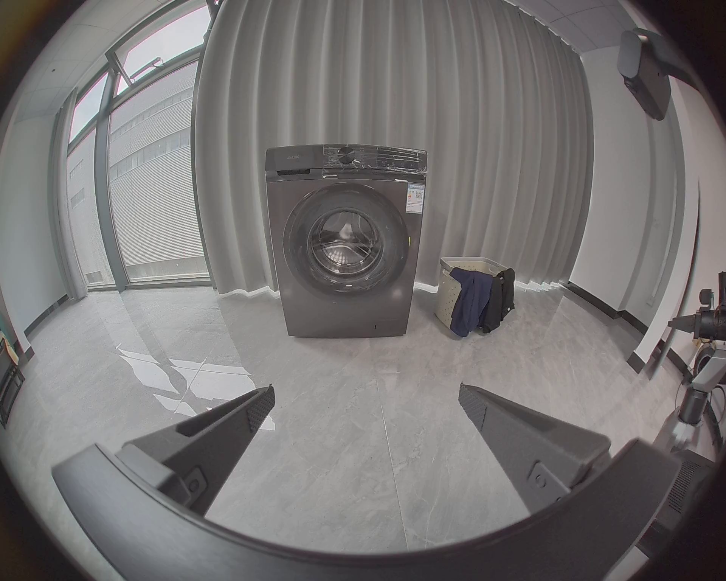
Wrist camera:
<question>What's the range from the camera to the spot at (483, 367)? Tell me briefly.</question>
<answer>I'd estimate 0.786 meters.</answer>
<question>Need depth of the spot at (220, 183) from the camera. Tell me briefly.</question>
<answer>The camera is 1.003 meters from the spot at (220, 183).</answer>
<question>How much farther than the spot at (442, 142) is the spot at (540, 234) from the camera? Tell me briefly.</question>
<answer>0.316 meters behind.</answer>
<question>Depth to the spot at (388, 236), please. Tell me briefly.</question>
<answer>I'd estimate 0.754 meters.</answer>
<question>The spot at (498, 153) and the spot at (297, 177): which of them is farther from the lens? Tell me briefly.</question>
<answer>My answer is the spot at (498, 153).</answer>
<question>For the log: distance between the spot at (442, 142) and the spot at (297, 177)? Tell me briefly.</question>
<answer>They're about 1.045 meters apart.</answer>
